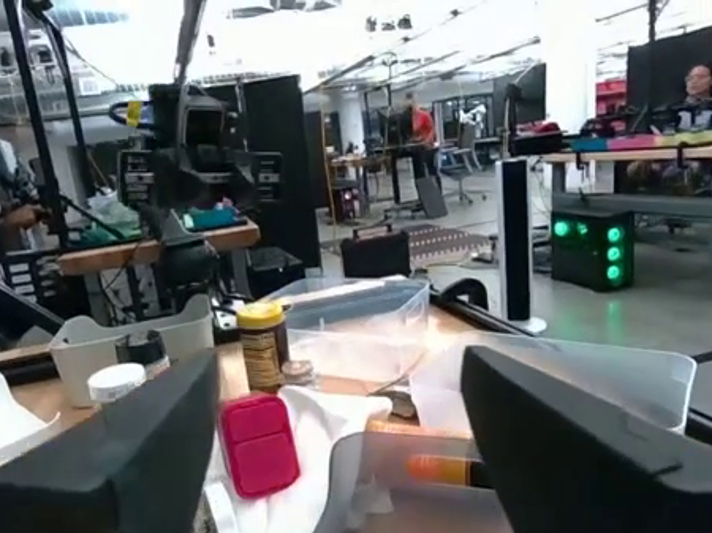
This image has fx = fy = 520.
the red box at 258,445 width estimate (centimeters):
4.8
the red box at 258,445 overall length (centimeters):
6.8
